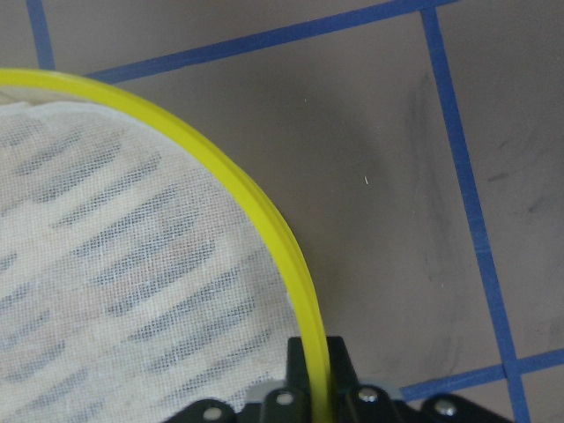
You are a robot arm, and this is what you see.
1. Find the distance between the surface at (116, 78) and the camera. Report lengths in cm. Digits only.
25.5
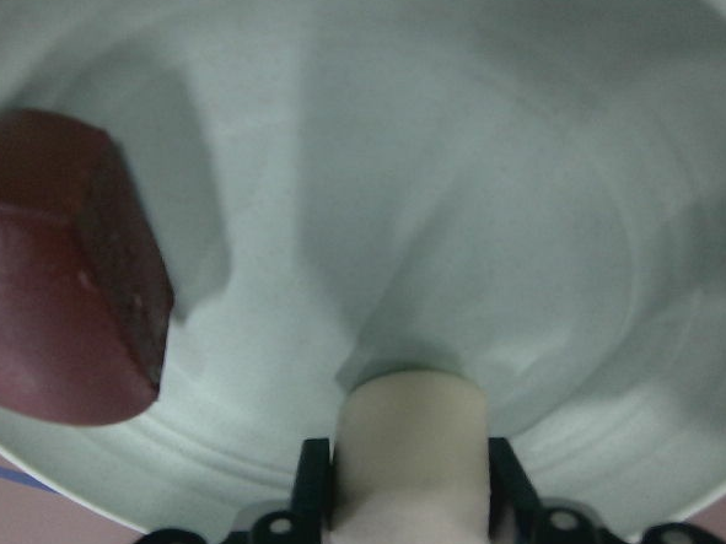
2. Find the distance between the surface at (681, 64) and the camera. Report lengths in cm. Digits only.
8.1
